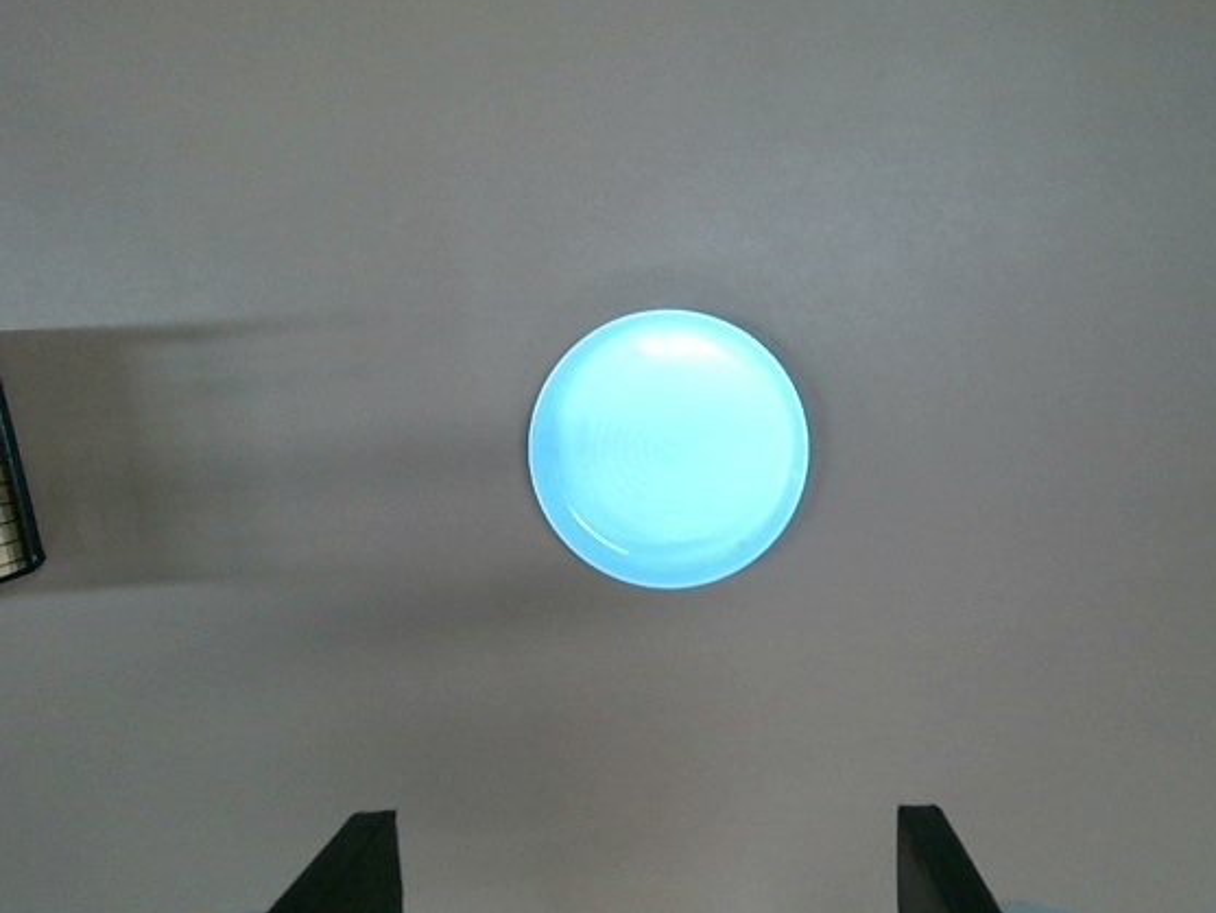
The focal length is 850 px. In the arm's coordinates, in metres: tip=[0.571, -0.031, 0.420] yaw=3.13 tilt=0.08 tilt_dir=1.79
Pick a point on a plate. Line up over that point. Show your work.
Plate: pixel (669, 448)
Where the gripper would land: (670, 484)
Offset right in the picture ≈ 0.000 m
Offset up in the picture ≈ 0.024 m
Picture right, in the arm's axes = (cos(yaw), sin(yaw)) = (cos(3.13), sin(3.13)) = (-1.000, 0.012)
Picture up, in the arm's axes = (-sin(yaw), cos(yaw)) = (-0.012, -1.000)
Move = offset right × picture right + offset up × picture up = 0.000 × (-1.000, 0.012) + 0.024 × (-0.012, -1.000) = (0.000, -0.024) m
Goal = tip + move = (0.571, -0.031) + (0.000, -0.024) = (0.571, -0.055) m
Distance to move = √(0.000² + (-0.024)²) = 0.024 m
Lined up before moving (within 0.02 m)? 0.024 ≥ 0.02, so no
